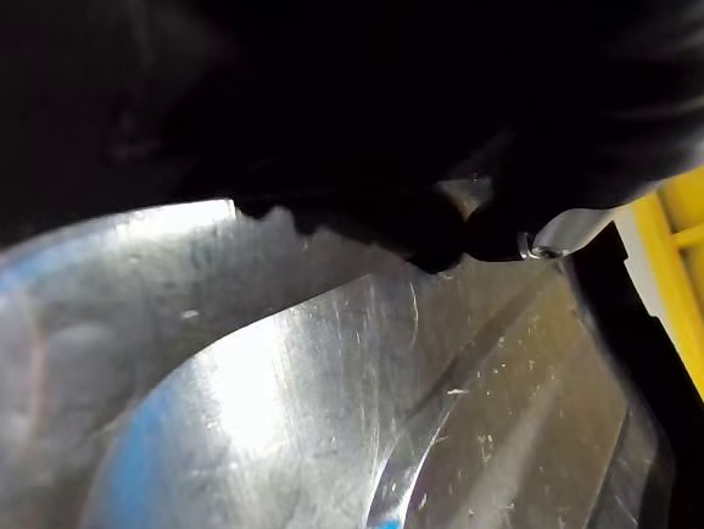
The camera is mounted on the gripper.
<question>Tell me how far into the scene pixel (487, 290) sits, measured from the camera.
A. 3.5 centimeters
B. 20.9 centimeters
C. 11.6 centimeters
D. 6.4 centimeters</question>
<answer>C.</answer>
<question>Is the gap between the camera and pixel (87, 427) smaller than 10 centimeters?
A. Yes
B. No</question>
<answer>A.</answer>
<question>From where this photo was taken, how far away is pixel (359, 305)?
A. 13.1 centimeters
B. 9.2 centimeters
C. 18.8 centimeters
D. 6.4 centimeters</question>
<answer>B.</answer>
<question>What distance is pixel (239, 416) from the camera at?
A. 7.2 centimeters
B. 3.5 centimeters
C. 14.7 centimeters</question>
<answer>A.</answer>
